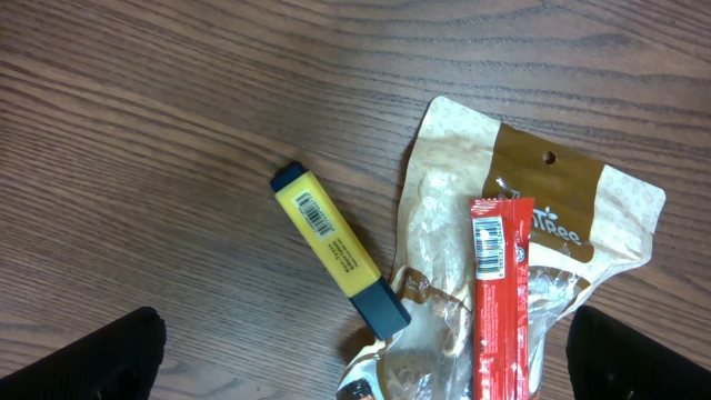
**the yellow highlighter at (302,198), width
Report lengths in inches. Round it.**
1

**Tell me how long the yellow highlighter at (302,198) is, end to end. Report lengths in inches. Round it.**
5

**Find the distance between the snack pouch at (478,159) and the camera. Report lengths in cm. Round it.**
20

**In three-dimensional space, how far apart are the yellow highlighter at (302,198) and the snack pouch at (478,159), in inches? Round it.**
4

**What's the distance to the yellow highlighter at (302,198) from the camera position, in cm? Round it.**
20

